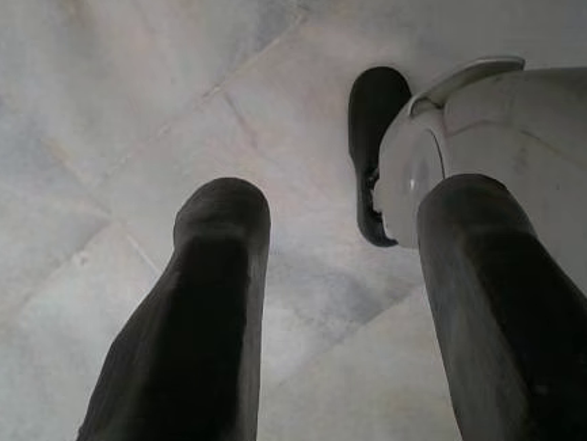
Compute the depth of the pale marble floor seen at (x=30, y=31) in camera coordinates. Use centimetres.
57.1 centimetres
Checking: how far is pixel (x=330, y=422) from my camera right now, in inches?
26.0 inches
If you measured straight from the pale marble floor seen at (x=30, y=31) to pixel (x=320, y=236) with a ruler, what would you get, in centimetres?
37.8 centimetres
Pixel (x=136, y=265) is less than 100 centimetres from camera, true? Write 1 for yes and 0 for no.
1
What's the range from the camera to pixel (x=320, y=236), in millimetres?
612 millimetres
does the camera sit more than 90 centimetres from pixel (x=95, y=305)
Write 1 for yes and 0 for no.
0
